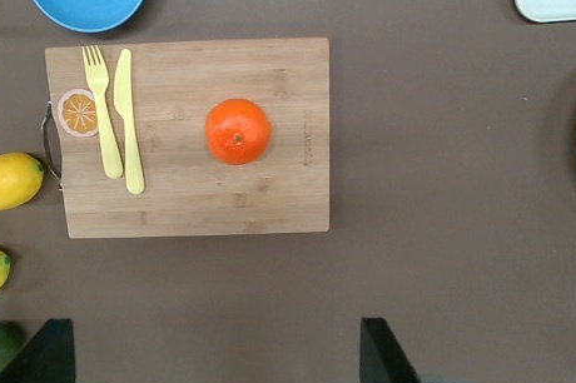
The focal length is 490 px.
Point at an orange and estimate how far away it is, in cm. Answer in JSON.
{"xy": [238, 127], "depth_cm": 52.3}
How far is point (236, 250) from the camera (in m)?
0.629
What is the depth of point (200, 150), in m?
0.584
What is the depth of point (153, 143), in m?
0.582
